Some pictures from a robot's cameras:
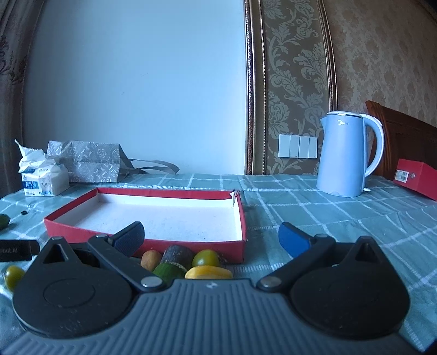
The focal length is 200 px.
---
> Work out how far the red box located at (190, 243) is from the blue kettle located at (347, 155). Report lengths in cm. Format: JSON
{"value_cm": 47}
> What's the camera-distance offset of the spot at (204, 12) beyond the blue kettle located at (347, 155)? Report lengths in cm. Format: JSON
{"value_cm": 24}
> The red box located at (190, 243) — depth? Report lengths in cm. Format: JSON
{"value_cm": 23}
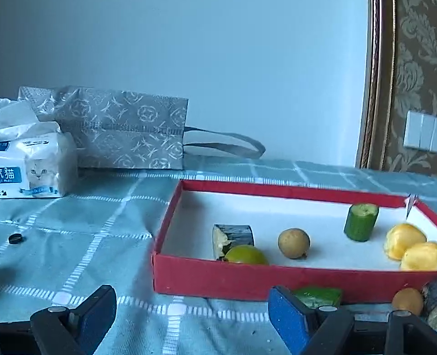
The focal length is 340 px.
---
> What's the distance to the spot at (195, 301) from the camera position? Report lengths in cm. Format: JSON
{"value_cm": 23}
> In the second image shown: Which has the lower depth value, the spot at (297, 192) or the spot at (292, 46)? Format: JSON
{"value": "spot at (297, 192)"}
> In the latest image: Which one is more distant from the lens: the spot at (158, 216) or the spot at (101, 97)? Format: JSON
{"value": "spot at (101, 97)"}
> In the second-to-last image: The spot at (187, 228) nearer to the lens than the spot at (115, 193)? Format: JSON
{"value": true}
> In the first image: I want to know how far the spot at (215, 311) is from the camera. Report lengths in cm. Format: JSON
{"value_cm": 4}
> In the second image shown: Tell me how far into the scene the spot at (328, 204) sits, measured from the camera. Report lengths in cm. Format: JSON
{"value_cm": 41}
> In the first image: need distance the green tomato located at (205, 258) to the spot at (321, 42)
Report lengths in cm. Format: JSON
{"value_cm": 96}
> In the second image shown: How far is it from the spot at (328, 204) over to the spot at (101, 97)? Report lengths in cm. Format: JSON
{"value_cm": 37}
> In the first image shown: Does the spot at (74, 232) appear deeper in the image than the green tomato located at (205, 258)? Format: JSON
{"value": true}
